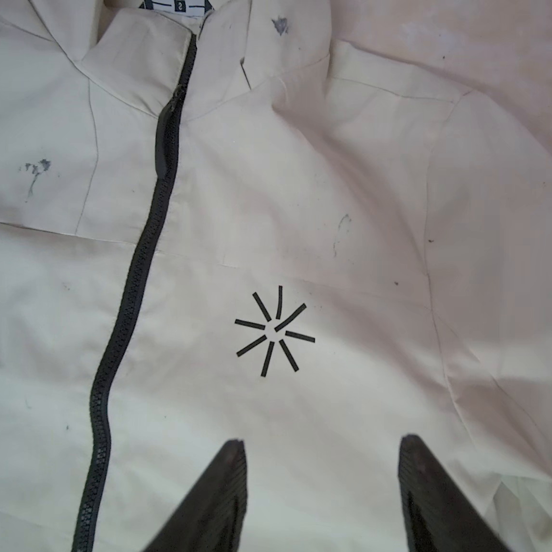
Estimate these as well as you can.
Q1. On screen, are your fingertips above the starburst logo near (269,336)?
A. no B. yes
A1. A

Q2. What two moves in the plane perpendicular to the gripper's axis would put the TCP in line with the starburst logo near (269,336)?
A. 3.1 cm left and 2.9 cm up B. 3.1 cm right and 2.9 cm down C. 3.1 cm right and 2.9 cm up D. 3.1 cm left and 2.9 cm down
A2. D

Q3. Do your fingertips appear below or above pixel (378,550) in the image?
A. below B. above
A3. B

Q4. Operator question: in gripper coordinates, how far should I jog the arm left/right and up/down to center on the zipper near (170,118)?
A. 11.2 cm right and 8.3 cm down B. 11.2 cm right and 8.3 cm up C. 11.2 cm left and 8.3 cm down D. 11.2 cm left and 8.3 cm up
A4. D

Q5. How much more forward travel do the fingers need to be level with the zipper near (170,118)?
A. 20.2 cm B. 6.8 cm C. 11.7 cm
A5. A

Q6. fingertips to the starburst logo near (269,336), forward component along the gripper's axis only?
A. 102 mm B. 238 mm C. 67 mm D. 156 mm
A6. A

